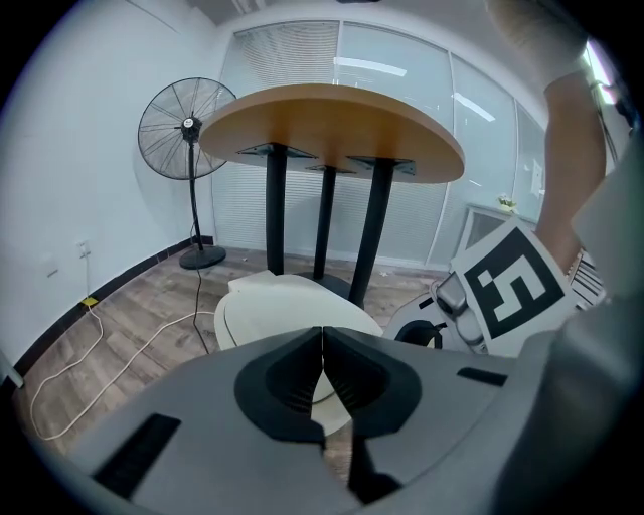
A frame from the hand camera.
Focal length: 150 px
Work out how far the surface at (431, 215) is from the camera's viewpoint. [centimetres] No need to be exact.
129
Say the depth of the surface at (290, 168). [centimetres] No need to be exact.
91
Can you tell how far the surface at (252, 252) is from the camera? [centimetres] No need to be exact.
141
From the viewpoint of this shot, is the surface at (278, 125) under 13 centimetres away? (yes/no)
No.
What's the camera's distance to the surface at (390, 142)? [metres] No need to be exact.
0.29
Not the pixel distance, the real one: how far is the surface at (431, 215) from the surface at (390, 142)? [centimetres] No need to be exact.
137
